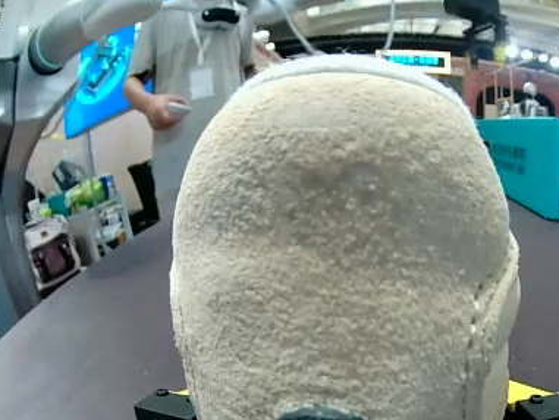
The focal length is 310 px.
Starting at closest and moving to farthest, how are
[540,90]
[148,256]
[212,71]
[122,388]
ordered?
[122,388] < [148,256] < [212,71] < [540,90]

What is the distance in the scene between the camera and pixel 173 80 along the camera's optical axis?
34.25 inches

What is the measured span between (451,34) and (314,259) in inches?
231.19

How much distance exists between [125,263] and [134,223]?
2.208 metres

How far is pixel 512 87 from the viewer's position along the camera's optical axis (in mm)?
3701

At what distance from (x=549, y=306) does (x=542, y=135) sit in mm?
290

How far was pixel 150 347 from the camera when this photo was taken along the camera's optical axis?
0.606 ft

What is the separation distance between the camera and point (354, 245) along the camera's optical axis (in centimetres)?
4.7

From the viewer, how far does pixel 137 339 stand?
0.641 feet

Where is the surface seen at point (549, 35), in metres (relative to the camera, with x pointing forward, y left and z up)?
(3.245, -4.234, 3.464)

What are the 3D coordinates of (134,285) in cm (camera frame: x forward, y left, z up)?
(29.7, 15.8, -7.0)

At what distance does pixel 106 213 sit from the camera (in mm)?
1972

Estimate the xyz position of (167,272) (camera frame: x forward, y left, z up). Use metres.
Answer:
(0.316, 0.123, -0.061)

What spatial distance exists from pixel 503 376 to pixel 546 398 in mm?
26

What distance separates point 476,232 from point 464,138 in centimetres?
1.8

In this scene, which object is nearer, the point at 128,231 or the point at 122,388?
the point at 122,388

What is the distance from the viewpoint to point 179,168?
2.905ft

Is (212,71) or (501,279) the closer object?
(501,279)

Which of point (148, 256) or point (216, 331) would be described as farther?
point (148, 256)

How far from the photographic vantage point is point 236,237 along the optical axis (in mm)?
53

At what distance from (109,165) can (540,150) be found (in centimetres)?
295.9

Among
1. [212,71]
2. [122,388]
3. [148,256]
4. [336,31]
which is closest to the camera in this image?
[122,388]

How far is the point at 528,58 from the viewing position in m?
3.548
